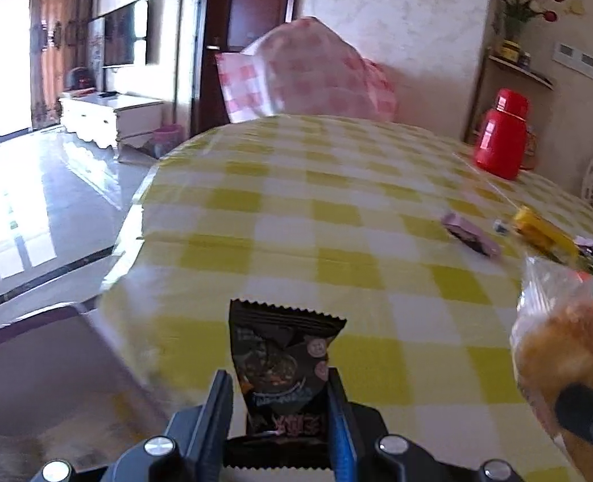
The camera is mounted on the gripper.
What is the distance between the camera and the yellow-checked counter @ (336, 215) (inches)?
approx. 15.9 in
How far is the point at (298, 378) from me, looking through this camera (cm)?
approx. 10.3 cm
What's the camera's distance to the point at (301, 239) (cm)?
approx. 34.6 cm
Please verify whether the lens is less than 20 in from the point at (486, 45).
nope
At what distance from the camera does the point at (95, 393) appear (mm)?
approx. 189 mm
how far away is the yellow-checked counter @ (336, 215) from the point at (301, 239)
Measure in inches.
approx. 3.0 in
